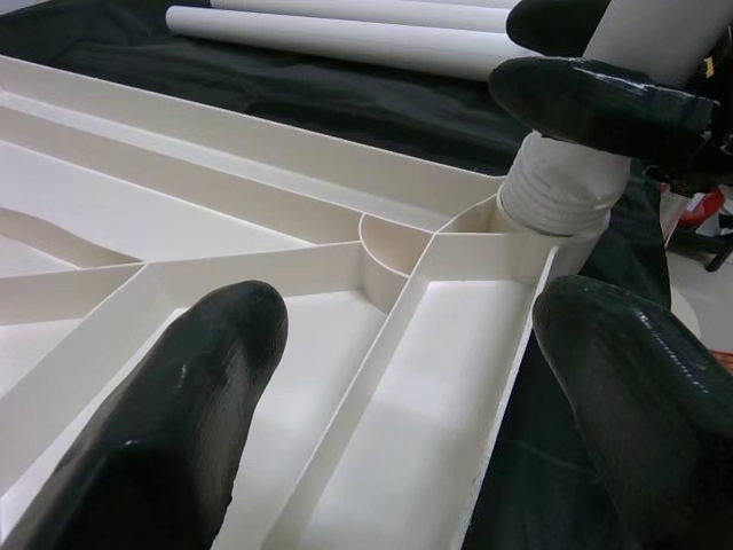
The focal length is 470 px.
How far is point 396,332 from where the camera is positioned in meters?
0.19

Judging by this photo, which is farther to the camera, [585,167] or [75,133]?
[75,133]

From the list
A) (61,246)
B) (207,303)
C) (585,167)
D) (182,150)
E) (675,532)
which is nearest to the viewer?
(675,532)

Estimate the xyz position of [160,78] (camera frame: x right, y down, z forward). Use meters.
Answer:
(-0.171, -0.156, 0.367)

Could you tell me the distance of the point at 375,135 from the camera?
0.31 meters

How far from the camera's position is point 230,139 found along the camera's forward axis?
284 mm

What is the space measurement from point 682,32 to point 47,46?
49.5 centimetres

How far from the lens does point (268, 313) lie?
91mm

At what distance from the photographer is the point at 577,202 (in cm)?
18.5

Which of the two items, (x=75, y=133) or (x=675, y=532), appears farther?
(x=75, y=133)

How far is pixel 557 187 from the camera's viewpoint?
18.6 centimetres

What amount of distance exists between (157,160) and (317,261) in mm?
125

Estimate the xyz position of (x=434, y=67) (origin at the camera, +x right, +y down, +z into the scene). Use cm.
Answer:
(4.8, -16.2, 36.3)

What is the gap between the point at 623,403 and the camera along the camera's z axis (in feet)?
0.23

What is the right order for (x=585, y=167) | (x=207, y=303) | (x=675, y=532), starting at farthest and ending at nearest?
(x=585, y=167), (x=207, y=303), (x=675, y=532)

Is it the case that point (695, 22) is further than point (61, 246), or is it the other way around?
point (61, 246)

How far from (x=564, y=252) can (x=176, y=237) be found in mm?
192

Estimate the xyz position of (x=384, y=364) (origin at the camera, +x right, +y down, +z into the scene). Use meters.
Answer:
(0.004, 0.037, 0.183)

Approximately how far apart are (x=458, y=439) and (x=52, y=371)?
0.476 ft

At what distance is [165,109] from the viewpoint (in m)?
0.29

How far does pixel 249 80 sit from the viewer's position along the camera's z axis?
14.22 inches

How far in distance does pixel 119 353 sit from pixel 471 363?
14.2 cm

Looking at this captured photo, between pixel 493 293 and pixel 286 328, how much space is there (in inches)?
5.09
